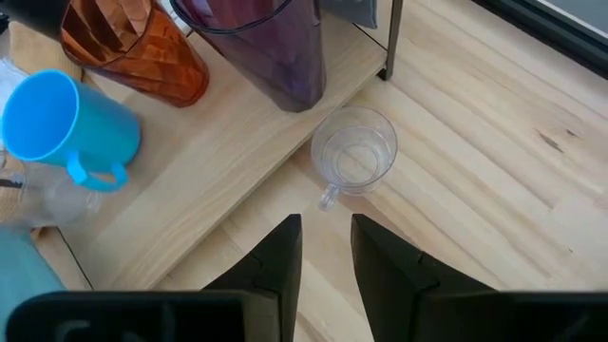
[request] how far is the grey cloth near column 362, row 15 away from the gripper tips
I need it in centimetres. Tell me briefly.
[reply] It's 25.5 centimeters.
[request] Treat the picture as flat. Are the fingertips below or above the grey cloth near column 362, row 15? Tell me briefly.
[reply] The fingertips appear below the grey cloth near column 362, row 15 in the picture.
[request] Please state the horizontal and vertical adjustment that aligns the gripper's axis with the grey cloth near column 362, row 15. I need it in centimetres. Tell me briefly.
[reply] Shift 4.8 centimeters right and 9.5 centimeters up.
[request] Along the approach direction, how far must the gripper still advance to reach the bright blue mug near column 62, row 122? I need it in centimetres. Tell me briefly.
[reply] 21.8 centimeters along the approach axis.
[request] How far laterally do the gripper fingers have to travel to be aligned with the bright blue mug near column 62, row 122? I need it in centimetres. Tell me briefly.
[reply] Roughly 26.0 centimeters left.
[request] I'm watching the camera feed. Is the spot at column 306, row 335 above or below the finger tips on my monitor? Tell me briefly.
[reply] In the 2D image, the spot at column 306, row 335 is below the finger tips.
